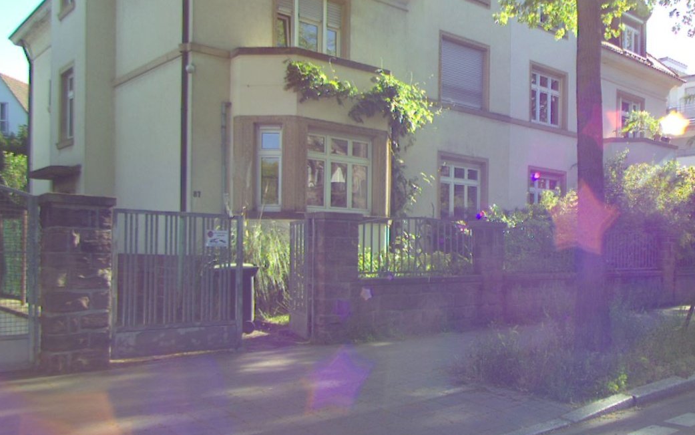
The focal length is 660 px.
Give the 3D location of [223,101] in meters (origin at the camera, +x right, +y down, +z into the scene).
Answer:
(-2.48, -2.27, 13.92)

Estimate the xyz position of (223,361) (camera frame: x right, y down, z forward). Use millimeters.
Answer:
(-1403, 1600, 7755)

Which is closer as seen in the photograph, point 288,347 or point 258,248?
point 288,347

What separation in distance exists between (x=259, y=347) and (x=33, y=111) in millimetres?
17835

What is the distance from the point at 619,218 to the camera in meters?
14.1

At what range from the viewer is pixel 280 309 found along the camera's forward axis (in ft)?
39.1

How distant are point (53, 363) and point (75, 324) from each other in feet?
1.39

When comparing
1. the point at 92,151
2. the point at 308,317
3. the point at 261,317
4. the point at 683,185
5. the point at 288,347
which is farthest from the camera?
the point at 683,185

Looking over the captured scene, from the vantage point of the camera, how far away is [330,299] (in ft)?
30.5

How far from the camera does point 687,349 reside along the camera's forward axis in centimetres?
847

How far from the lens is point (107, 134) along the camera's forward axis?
55.4ft

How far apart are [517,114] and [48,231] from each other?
15304 millimetres

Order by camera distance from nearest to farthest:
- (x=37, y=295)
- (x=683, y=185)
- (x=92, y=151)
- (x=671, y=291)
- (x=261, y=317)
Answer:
(x=37, y=295)
(x=261, y=317)
(x=671, y=291)
(x=92, y=151)
(x=683, y=185)

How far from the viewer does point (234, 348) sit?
855 centimetres

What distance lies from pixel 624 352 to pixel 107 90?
45.5ft

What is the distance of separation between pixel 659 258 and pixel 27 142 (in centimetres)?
1996

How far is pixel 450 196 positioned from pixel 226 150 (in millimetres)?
6832

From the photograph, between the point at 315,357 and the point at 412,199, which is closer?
the point at 315,357

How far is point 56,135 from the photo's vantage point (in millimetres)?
18384

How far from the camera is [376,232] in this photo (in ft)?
48.6

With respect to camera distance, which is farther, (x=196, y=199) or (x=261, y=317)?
(x=196, y=199)

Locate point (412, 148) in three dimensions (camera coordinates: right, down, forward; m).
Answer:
(1.73, -1.73, 17.23)

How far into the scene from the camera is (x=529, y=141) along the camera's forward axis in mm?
20153
